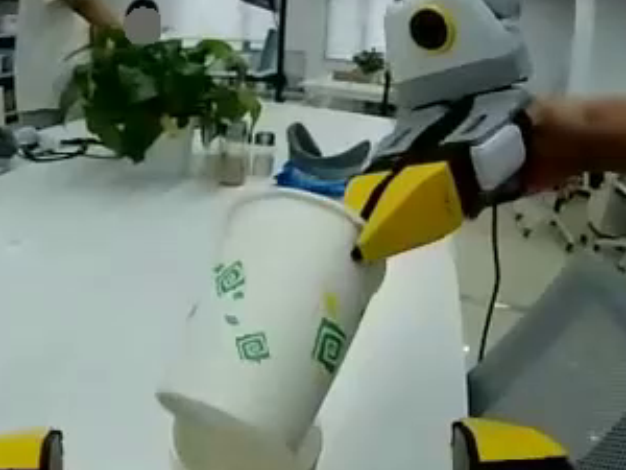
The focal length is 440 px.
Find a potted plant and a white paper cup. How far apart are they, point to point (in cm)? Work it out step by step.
Potted plant: pixel (145, 95), depth ≈ 72.1 cm
White paper cup: pixel (282, 299), depth ≈ 14.2 cm
Offset across the image ≈ 31.6 cm
Depth offset = 72.1 - 14.2 = 57.9 cm
Total distance = √(offset across the image² + depth offset²) = √(31.6² + 57.9²) = 66.0 cm
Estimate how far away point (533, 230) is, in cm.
285.4
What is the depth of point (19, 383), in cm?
34.2
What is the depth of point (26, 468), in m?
0.078
